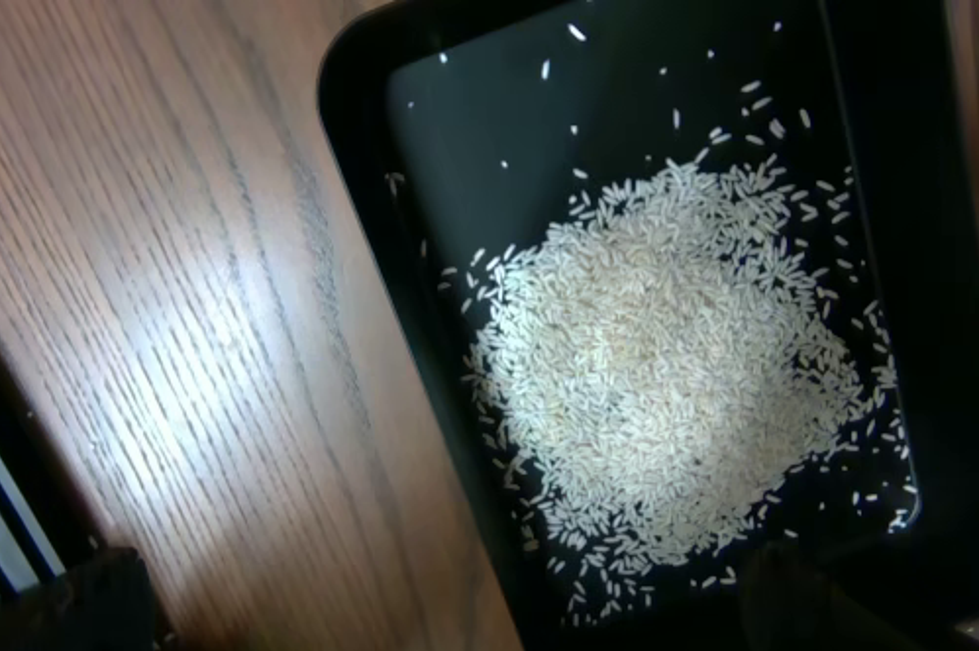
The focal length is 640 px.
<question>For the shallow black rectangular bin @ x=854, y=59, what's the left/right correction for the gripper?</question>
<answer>0.145 m to the right</answer>
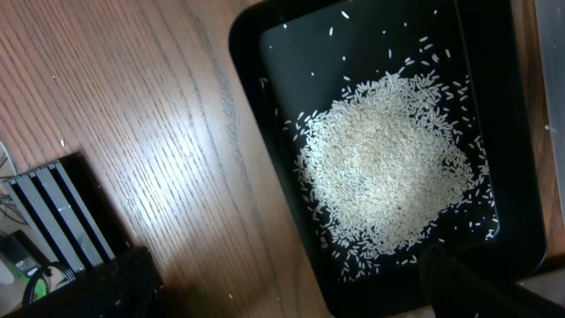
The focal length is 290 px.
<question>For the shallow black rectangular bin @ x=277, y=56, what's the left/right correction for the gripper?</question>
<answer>0.005 m to the left</answer>
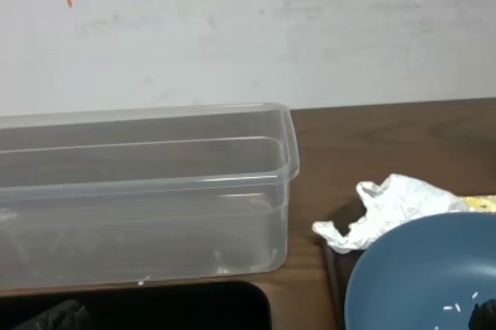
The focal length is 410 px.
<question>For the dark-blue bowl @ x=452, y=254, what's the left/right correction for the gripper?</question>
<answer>0.130 m to the right</answer>
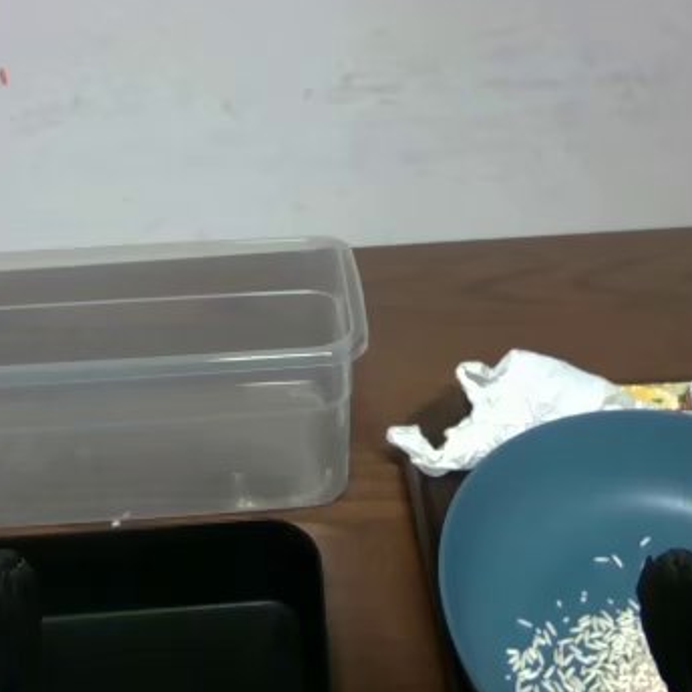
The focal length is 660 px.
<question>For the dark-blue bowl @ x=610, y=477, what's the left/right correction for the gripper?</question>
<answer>0.130 m to the right</answer>
